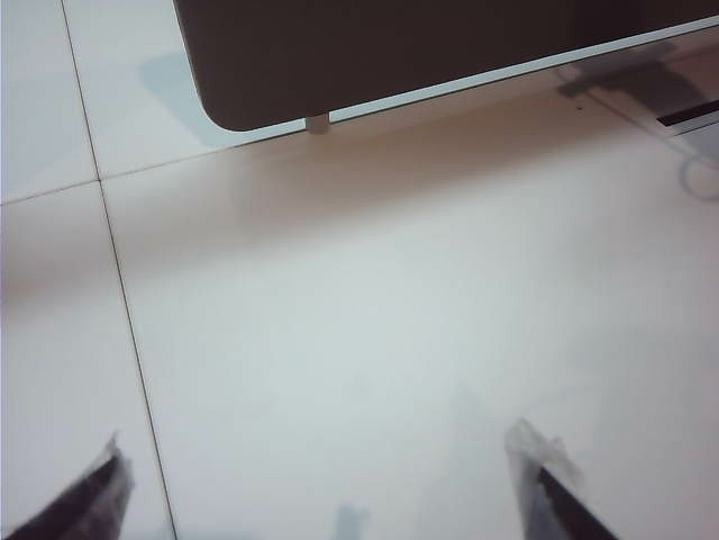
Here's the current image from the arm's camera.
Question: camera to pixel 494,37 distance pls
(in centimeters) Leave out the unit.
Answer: 49.7

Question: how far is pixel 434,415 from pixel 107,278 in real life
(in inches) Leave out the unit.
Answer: 10.1

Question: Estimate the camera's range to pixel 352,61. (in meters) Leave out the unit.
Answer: 0.447

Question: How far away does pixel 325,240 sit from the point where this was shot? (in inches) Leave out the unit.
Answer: 16.0

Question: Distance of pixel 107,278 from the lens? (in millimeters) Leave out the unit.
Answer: 378

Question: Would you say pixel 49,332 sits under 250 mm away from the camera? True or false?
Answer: false

